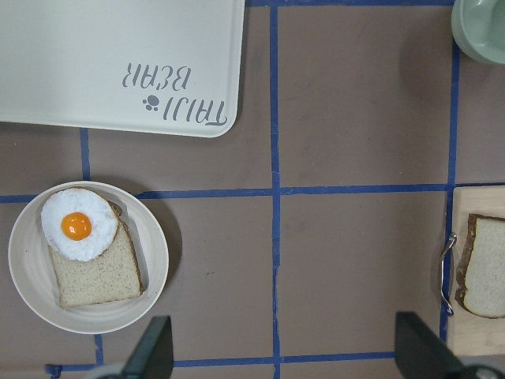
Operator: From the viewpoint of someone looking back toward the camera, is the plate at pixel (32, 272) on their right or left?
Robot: Right
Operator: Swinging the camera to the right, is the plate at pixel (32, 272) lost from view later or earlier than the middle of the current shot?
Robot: Earlier
